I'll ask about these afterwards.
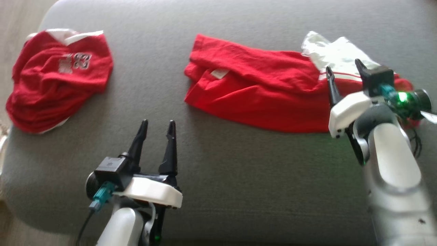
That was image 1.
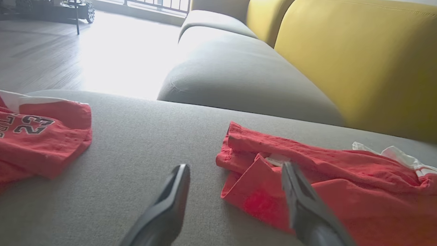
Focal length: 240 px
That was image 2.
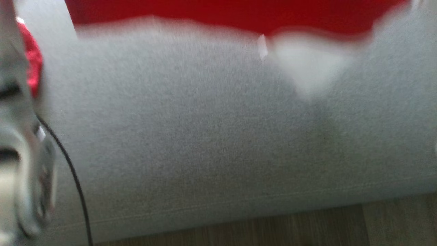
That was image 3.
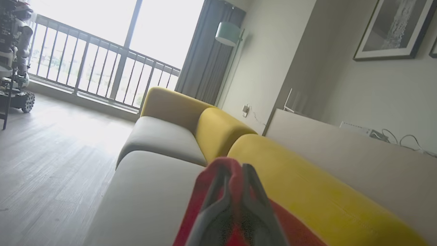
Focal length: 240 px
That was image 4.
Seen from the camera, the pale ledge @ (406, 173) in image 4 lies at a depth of 76.2 cm.
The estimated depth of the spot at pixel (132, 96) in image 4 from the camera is 338.2 cm.
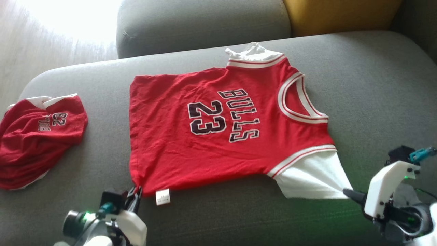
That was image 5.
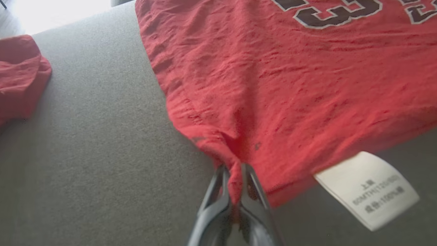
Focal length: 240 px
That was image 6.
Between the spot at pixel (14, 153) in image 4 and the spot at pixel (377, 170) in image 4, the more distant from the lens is the spot at pixel (14, 153) in image 4.
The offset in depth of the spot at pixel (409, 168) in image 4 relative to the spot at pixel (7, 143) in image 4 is -87.5 cm.
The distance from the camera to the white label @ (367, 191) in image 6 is 8.7 cm.
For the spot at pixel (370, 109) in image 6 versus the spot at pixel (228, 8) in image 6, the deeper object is the spot at pixel (228, 8) in image 6.
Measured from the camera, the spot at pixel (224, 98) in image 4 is 304.1 cm away.
